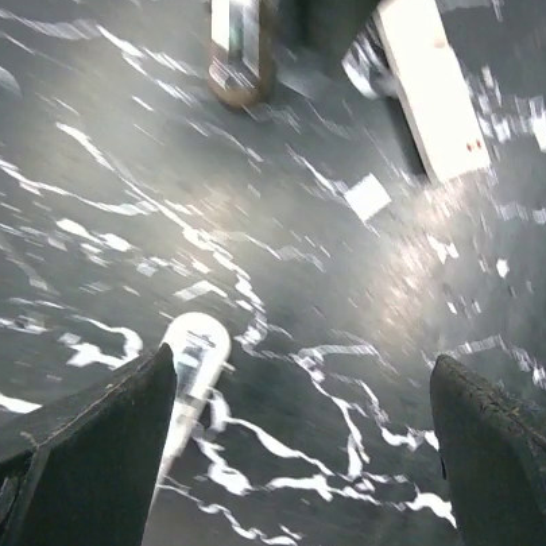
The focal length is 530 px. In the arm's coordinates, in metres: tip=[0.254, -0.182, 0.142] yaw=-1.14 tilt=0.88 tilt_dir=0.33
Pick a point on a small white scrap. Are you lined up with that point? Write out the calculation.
Small white scrap: pixel (367, 196)
Where the gripper would land if lowered vertically: (274, 338)
Error right in the picture ≈ 0.047 m
Error up in the picture ≈ 0.073 m
Picture right, in the arm's axes = (cos(yaw), sin(yaw)) = (cos(-1.14), sin(-1.14)) = (0.418, -0.909)
Picture up, in the arm's axes = (-sin(yaw), cos(yaw)) = (0.909, 0.418)
Move = error right × picture right + error up × picture up = 0.047 × (0.418, -0.909) + 0.073 × (0.909, 0.418) = (0.086, -0.012) m
Goal = tip + move = (0.254, -0.182) + (0.086, -0.012) = (0.340, -0.194) m
Distance to move = √(0.086² + (-0.012)²) = 0.087 m
Lined up (within 0.02 m)? 0.087 ≥ 0.02, so no
